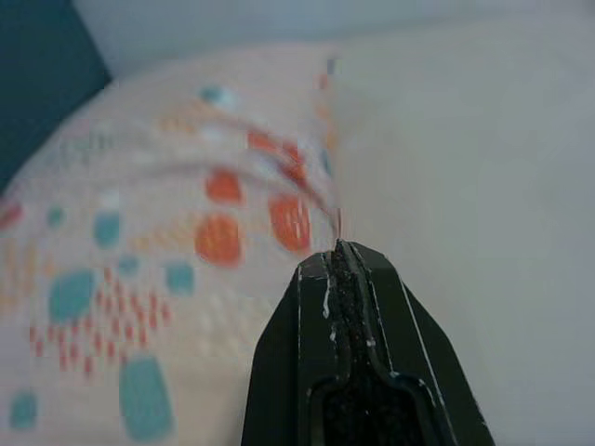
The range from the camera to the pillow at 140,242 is 17.3 centimetres.
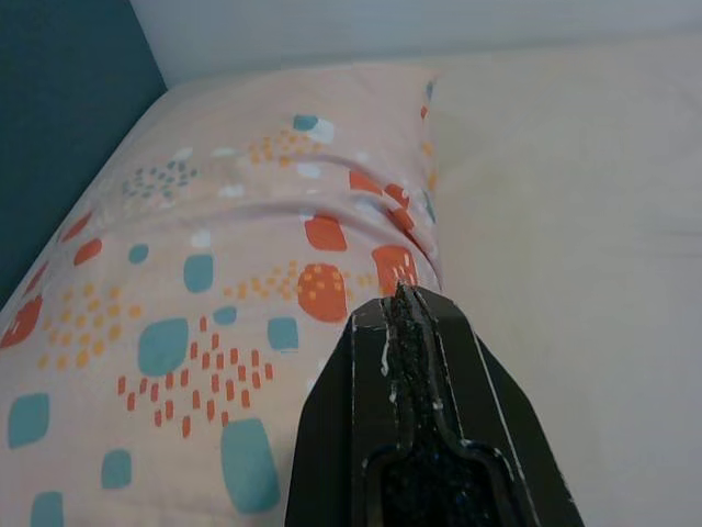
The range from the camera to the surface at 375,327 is 7.8 centimetres.
